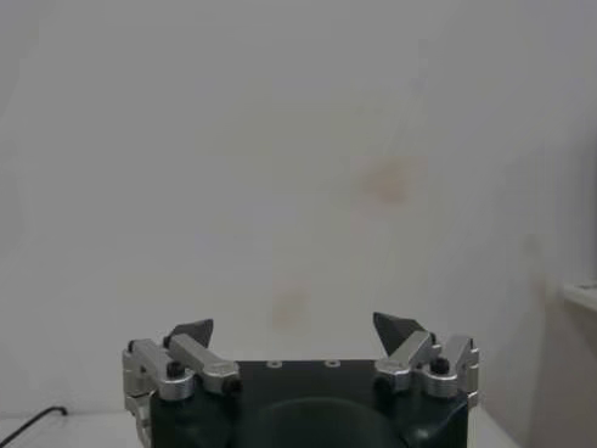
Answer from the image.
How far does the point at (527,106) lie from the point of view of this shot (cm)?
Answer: approximately 58.9 centimeters
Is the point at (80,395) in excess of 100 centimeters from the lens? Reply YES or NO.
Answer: NO
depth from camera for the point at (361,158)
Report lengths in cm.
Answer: approximately 58.2 centimeters
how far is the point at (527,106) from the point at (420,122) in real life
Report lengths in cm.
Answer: approximately 15.5 centimeters
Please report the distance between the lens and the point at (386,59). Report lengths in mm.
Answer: approximately 571 millimeters
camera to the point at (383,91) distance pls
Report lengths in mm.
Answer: approximately 575 millimeters
